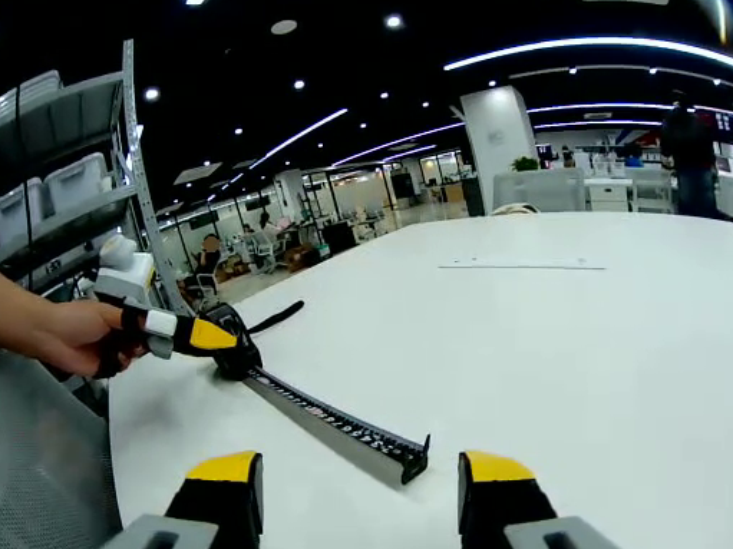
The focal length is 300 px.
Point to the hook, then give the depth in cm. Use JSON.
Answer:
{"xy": [413, 456], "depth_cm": 14.7}

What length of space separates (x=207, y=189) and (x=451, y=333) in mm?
6195

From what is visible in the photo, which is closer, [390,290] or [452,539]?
[452,539]

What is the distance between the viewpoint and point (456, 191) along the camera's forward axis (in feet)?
17.506

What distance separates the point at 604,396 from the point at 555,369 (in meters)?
0.051

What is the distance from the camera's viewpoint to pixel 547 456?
129 millimetres

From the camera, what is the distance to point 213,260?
467.2 cm

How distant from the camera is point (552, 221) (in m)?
0.721

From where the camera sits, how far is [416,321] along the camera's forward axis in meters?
0.351

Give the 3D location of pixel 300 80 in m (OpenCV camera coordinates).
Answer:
(-0.747, -2.306, 3.002)

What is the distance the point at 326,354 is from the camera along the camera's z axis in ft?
1.070

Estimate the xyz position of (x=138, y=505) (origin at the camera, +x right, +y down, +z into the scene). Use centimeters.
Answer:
(-18.4, 17.5, 13.6)

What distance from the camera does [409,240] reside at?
2.934ft

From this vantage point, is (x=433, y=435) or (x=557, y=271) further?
(x=557, y=271)

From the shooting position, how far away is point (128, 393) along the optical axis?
1.139 ft

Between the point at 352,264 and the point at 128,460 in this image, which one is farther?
the point at 352,264

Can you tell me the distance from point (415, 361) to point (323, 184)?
5751mm

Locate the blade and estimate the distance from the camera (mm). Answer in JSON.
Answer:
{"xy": [329, 416], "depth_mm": 208}

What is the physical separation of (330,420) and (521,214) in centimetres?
95.1
